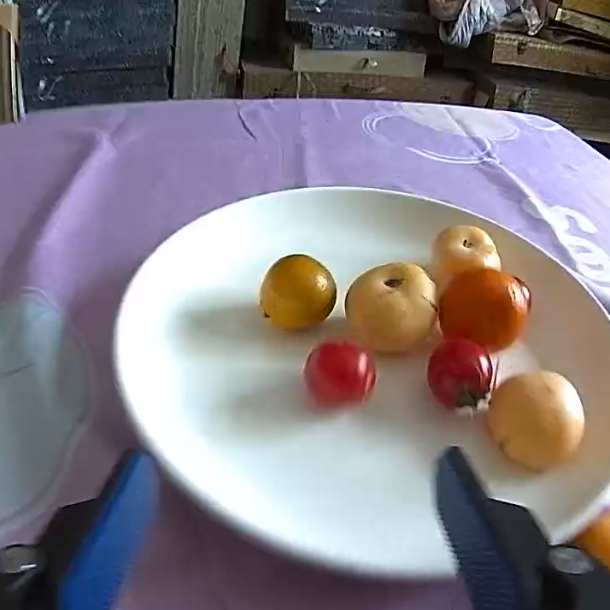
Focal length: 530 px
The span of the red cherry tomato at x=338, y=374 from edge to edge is 31 millimetres.
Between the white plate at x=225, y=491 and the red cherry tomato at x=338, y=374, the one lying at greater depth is the red cherry tomato.
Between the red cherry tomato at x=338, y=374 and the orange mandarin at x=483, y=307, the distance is 84 millimetres.
